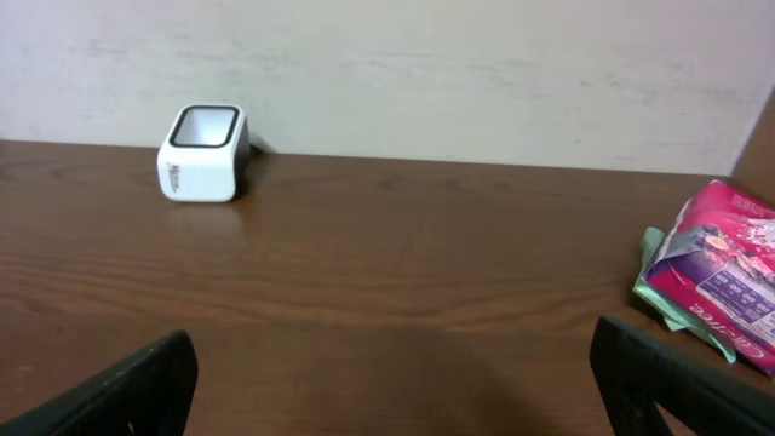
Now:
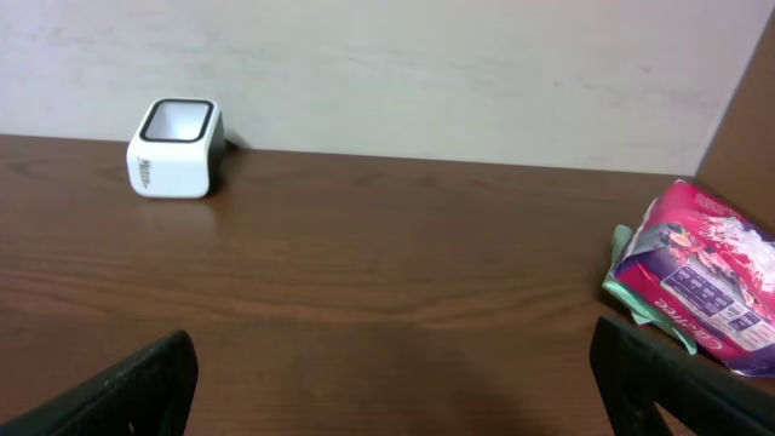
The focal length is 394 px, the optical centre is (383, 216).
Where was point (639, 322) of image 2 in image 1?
[673, 328]
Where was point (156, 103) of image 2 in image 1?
[185, 110]
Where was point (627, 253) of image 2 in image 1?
[659, 257]
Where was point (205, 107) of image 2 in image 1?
[231, 112]
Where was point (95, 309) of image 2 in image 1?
[128, 310]
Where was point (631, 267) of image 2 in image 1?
[664, 270]
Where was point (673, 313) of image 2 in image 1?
[710, 319]
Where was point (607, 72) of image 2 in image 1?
[635, 70]
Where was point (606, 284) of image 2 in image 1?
[636, 288]
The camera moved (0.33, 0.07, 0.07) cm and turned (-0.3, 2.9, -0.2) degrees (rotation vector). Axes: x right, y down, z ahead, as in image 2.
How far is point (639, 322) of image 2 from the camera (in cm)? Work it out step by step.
In image 1: (673, 328)
Lens distortion: small
Without the rotation = (673, 328) rotated by (0.3, -2.9, 0.2) degrees = (643, 323)
Disparity in x = 643 - 639 = 4 px, too small to triangulate
Depth by eye: about 33.6 cm
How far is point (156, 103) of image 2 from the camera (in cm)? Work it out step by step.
In image 1: (185, 110)
Lens distortion: small
Without the rotation = (185, 110) rotated by (0.3, -2.9, 0.2) degrees = (159, 104)
Disparity in x = 159 - 156 = 3 px, too small to triangulate
Depth by eye: about 46.7 cm
